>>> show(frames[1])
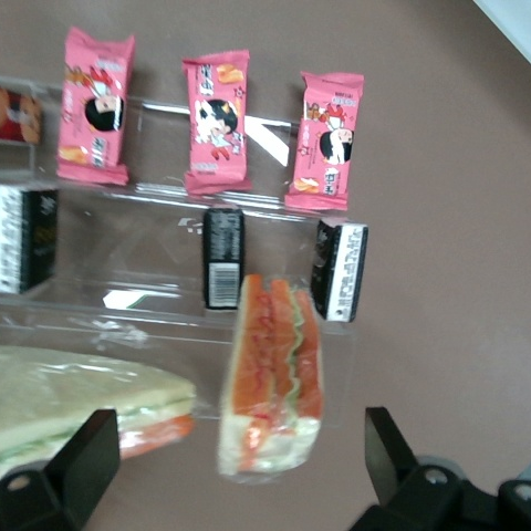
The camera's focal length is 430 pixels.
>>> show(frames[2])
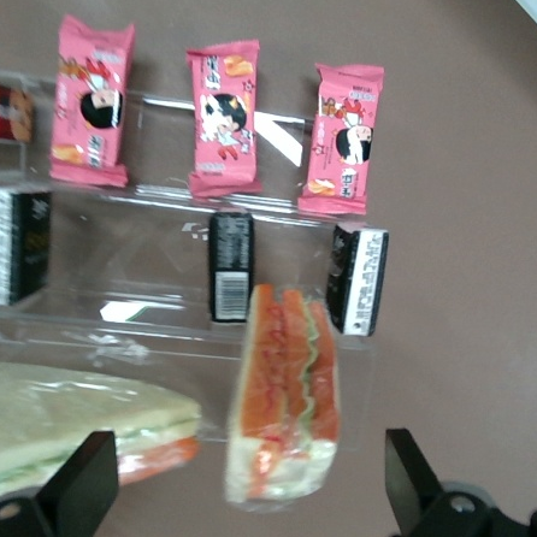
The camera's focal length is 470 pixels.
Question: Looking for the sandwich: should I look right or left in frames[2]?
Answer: left

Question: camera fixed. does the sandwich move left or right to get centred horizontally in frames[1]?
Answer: right

